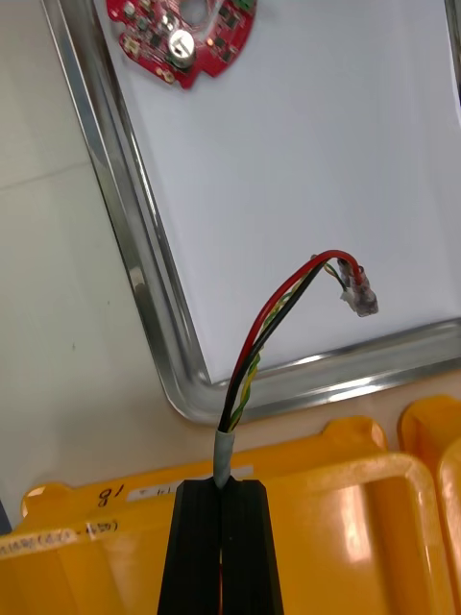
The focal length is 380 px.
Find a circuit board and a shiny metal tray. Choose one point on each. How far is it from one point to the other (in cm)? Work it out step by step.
Circuit board: at (162, 39), depth ≈ 23.2 cm
Shiny metal tray: at (125, 186), depth ≈ 24.8 cm
Difference across the image ≈ 9.1 cm
Depth difference = 24.8 - 23.2 = 1.6 cm
Distance = sqrt(difference across the image^2 + depth difference^2) = sqrt(9.1^2 + 1.6^2) = 9.2 cm
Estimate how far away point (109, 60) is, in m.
0.242
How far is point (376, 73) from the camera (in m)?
0.243
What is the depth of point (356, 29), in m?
0.238
